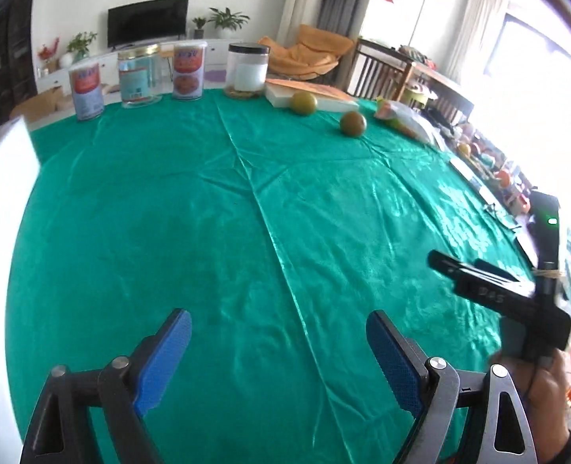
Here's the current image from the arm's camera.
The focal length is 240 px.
How far is the green tablecloth @ (x=209, y=205) from where the picture was taken? (Unit: centimetres) No need to be exact. Just the number. Answer: 24
